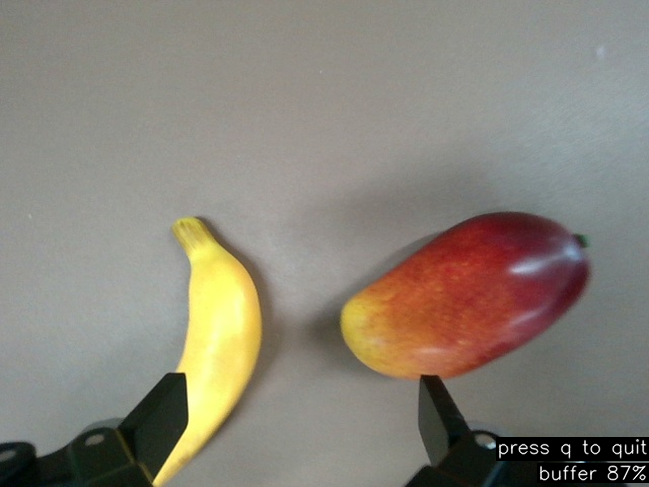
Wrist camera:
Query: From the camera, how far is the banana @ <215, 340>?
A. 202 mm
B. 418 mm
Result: A
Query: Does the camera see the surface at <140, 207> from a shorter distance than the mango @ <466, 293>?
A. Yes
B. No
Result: B
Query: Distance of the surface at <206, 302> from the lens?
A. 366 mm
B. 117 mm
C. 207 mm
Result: C
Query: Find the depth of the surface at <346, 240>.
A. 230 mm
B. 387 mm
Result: A
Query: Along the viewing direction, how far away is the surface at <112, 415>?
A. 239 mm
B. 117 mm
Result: A
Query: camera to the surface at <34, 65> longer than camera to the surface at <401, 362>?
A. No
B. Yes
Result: B
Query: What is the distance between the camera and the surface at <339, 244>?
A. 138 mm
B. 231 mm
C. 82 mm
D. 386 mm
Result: B
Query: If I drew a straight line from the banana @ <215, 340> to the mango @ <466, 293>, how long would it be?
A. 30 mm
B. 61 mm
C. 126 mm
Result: C
